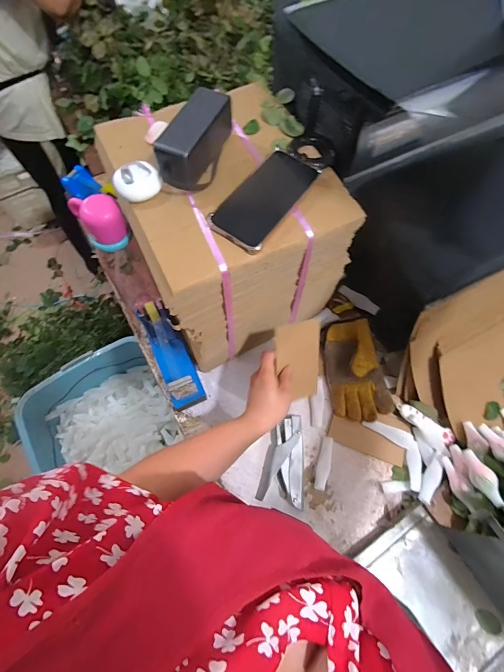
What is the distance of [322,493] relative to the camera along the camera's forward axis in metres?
0.572

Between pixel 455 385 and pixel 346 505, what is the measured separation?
28.4 cm

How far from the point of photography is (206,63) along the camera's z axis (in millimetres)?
938

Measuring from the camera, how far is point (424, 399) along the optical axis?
0.606 meters

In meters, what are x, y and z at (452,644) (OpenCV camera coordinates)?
(0.288, 0.443, 0.473)

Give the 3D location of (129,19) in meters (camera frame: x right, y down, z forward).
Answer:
(-0.360, -0.928, 0.968)

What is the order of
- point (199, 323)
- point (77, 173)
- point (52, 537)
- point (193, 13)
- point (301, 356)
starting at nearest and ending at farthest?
point (52, 537), point (199, 323), point (301, 356), point (77, 173), point (193, 13)

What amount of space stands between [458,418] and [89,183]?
36.51 inches

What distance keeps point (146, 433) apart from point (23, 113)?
3.548ft

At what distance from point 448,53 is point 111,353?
1.187m

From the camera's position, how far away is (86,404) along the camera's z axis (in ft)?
4.035

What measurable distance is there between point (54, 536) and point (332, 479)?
0.472 m

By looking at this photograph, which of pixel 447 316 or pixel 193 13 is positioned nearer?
pixel 447 316

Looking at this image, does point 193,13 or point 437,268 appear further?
point 193,13

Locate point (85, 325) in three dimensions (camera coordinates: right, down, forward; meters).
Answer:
(-0.740, -0.048, 1.463)

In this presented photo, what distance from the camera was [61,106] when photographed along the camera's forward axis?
1019mm

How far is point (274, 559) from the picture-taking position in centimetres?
25.4

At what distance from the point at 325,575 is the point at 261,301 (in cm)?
35.8

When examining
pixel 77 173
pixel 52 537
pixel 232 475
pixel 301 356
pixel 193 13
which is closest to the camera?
pixel 52 537

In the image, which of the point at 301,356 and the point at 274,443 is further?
the point at 274,443

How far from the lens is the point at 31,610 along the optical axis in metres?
0.166

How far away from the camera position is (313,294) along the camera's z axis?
23.22 inches

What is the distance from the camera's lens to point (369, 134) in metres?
0.434
